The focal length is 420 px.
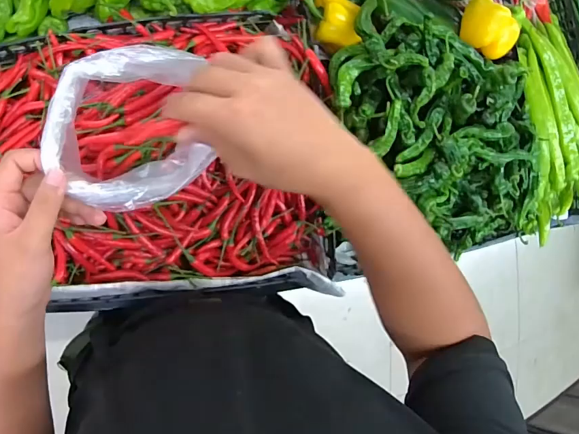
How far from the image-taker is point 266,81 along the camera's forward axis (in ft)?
0.910

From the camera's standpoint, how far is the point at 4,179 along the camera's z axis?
0.827ft

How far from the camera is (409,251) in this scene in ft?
1.055

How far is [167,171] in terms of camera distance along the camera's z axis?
351 millimetres

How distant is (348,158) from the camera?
291mm

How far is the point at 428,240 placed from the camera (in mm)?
328

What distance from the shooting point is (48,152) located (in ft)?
0.885

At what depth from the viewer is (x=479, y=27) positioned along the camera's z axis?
22.21 inches

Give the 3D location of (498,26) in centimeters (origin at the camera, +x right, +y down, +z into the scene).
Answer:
(35.3, -27.6, 56.0)

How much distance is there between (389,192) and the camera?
311mm
